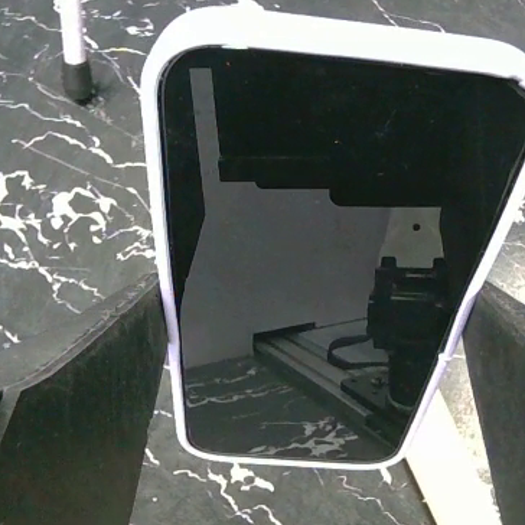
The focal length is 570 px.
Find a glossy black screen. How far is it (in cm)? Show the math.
Location: (335, 231)
Edge pixels: (153, 223), (489, 268)
Apparent size = √((489 - 153)² + (268 - 223)²) = 339 px
Actual size ≈ 7.2 cm
Distance from the camera = focal length · actual size / apparent size = 570 · 7.2 / 339 = 12.1 cm
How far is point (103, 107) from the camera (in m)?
0.39
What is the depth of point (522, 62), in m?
0.09
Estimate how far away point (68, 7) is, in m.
0.35
